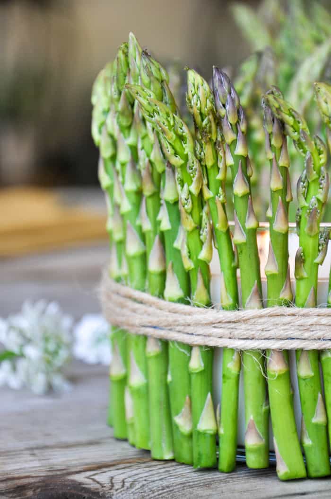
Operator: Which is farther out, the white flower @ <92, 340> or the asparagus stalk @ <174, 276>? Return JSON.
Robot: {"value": "white flower"}
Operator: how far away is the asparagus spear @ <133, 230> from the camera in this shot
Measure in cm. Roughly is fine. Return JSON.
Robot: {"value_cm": 39}
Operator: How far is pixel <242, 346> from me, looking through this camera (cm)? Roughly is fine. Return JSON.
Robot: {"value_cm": 36}
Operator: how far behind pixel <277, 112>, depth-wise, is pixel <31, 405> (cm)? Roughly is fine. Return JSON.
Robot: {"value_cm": 12}
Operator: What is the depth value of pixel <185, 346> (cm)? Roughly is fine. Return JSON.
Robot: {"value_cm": 38}
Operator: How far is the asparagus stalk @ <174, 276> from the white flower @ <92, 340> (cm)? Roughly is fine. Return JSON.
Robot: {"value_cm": 18}
